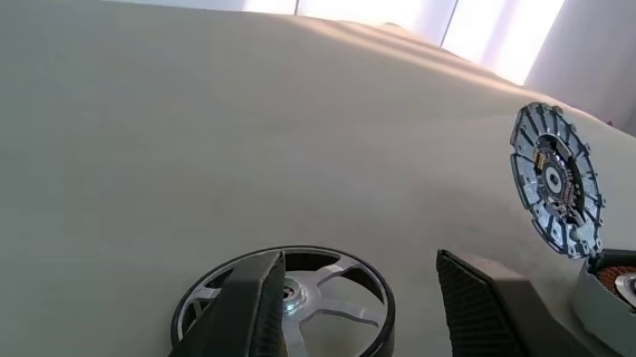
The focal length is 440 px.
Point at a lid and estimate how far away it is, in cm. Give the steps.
Location: (555, 177)
Opposite edges: (534, 103), (579, 257)
Size in the image = √((579 - 534)² + (257 - 103)²) = 160 px
Real size ≈ 9.3 cm
Distance from the camera = focal length × real size / size in the image = 440 × 9.3 / 160 = 25.6 cm
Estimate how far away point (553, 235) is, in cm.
24.0
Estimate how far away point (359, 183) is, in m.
0.32
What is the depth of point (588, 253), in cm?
24.5
